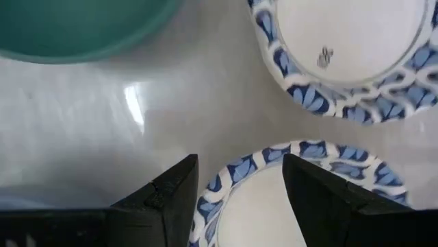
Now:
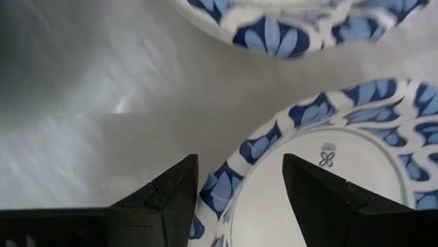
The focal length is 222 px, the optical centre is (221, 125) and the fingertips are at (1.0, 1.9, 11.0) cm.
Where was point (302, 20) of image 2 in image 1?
[329, 96]
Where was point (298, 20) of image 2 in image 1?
[327, 94]
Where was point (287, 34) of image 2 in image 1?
[318, 99]
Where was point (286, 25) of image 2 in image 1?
[319, 94]
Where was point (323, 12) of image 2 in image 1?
[343, 94]
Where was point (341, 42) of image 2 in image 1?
[346, 117]
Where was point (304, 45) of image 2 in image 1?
[324, 110]
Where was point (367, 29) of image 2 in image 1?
[363, 116]
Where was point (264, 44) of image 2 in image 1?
[303, 100]
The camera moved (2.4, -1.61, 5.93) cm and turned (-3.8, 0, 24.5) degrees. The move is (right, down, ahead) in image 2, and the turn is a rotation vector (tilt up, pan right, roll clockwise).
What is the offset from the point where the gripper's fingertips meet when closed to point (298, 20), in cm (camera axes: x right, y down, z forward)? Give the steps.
Match in image 1: (327, 94)
Lens distortion: small
Corrected for the turn = (327, 94) rotated by (3.8, 0, -24.5) degrees = (303, 37)
Disparity in y = 37 - 20 = 17 px
Pixels from centre = 37 - 125 = -88 px
Depth = (focal length × move down - pixels from centre × move ahead) / disparity = (222 × (-1.61) - (-88) × 5.93) / 17 = (-357.42 - (-521.84)) / 17 = 164.42 / 17 = 9.7 cm
Right of the camera = (x - centre x) × depth / focal length = (298 - 221) × 9.7 / 222 = 3.4 cm
Down from the camera = (y - centre y) × depth / focal length = (20 - 125) × 9.7 / 222 = -4.6 cm
Offset = (right, down, depth) - fingertips = (3.4, -4.6, 9.7) - (1.0, 1.9, 11.0) = (2.4, -6.5, -1.3) cm
Between the fingers? no
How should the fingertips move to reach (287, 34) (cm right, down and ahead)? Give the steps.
Match in image 1: (318, 99)
Lens distortion: small
Corrected for the turn = (318, 99) rotated by (3.8, 0, -24.5) degrees = (297, 46)
Disparity in y = 46 - 34 = 12 px
Pixels from centre = 46 - 125 = -79 px
Depth = (focal length × move down - pixels from centre × move ahead) / disparity = (222 × (-1.61) - (-79) × 5.93) / 12 = (-357.42 - (-468.47)) / 12 = 111.05 / 12 = 9.3 cm
Right of the camera = (x - centre x) × depth / focal length = (287 - 221) × 9.3 / 222 = 2.8 cm
Down from the camera = (y - centre y) × depth / focal length = (34 - 125) × 9.3 / 222 = -3.8 cm
Offset = (right, down, depth) - fingertips = (2.8, -3.8, 9.3) - (1.0, 1.9, 11.0) = (1.8, -5.7, -1.7) cm
Between the fingers? no
